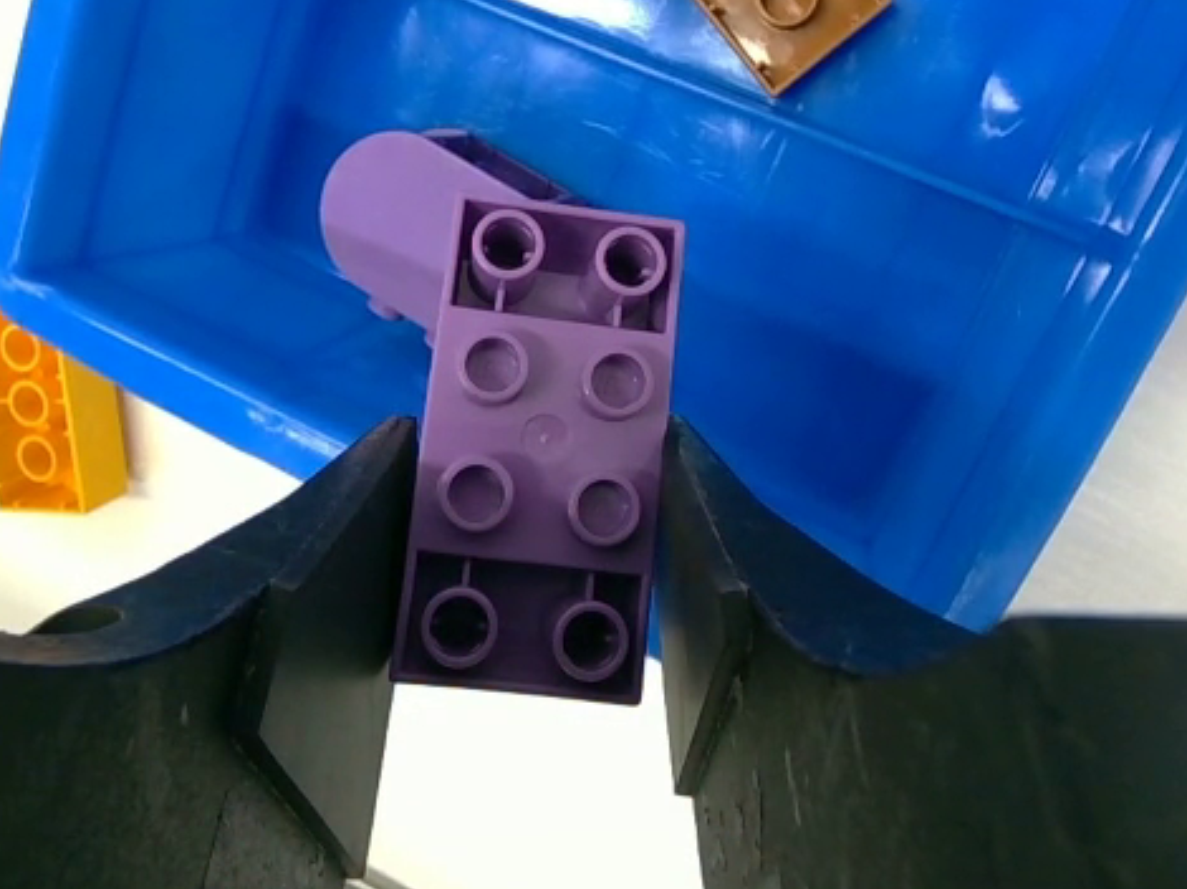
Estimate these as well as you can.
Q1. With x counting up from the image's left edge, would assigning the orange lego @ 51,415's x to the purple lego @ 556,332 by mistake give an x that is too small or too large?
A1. too small

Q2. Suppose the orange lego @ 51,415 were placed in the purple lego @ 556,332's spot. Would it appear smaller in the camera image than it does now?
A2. no

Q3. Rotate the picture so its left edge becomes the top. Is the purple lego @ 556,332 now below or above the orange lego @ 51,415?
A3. below

